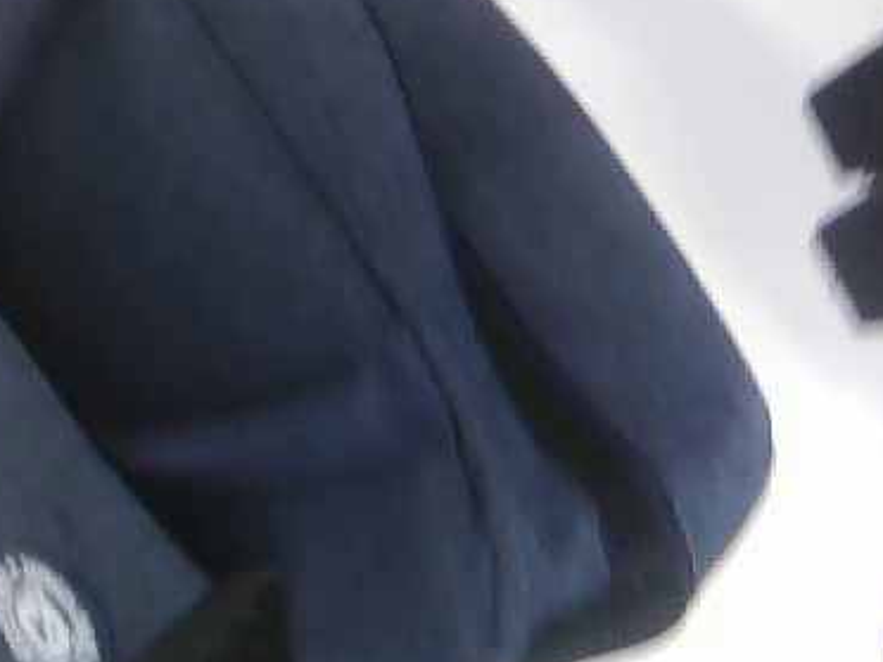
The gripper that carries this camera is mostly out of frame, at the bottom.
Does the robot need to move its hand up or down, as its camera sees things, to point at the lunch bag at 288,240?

up

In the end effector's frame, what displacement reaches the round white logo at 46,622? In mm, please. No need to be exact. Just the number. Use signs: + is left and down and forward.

+121, +80, +122

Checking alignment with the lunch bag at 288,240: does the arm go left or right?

left

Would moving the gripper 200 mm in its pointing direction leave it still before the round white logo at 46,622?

Nope.

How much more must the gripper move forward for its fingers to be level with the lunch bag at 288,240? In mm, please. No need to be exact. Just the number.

96

